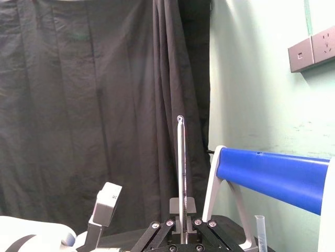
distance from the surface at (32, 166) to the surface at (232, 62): 123cm
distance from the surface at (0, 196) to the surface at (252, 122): 140cm
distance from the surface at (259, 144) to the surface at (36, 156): 117cm
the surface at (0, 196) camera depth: 113cm
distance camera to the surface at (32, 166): 114cm
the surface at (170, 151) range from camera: 102cm
